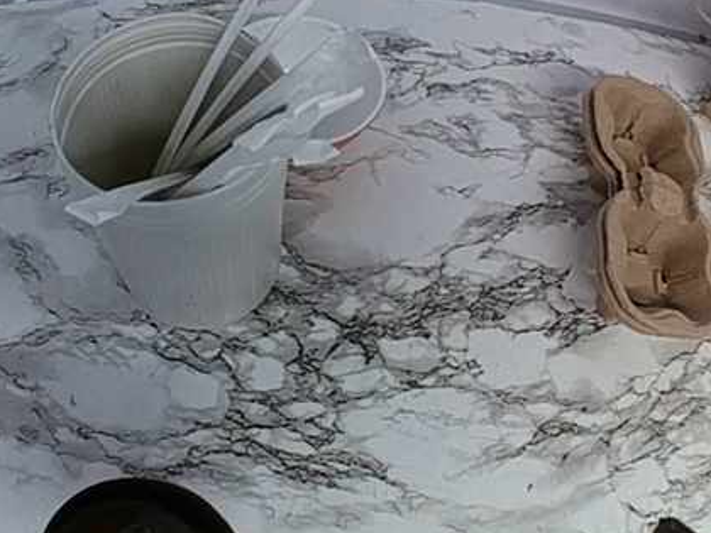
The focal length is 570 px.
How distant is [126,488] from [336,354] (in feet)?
0.57

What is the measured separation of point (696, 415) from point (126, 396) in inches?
15.53

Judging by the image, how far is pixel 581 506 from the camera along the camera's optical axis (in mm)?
328

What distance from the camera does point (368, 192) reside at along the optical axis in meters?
0.40

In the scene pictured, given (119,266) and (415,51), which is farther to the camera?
(415,51)

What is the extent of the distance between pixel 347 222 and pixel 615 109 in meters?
0.24

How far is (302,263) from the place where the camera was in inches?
14.56

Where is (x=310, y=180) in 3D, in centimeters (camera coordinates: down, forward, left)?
(-6.0, 39.5, 3.1)

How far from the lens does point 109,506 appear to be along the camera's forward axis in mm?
189

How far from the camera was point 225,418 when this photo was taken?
1.065 feet

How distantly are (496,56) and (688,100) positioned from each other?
0.21 meters

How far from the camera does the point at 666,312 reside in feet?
1.09

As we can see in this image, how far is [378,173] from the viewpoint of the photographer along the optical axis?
40.5 centimetres

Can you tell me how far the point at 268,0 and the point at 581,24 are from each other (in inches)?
12.21

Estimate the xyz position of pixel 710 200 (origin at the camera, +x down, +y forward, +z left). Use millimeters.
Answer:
(-60, 448, -320)

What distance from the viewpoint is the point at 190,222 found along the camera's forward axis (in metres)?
0.22

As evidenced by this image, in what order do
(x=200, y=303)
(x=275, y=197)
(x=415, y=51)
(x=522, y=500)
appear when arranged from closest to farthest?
1. (x=275, y=197)
2. (x=200, y=303)
3. (x=522, y=500)
4. (x=415, y=51)

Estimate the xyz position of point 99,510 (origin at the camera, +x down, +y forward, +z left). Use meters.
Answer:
(0.091, 0.188, 0.098)

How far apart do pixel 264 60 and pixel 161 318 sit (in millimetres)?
171

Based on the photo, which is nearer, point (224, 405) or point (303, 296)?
point (224, 405)

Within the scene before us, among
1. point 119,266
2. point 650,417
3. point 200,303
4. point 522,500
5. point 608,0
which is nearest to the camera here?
point 119,266

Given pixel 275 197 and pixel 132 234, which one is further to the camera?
pixel 275 197

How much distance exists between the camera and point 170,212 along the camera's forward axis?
0.21 meters
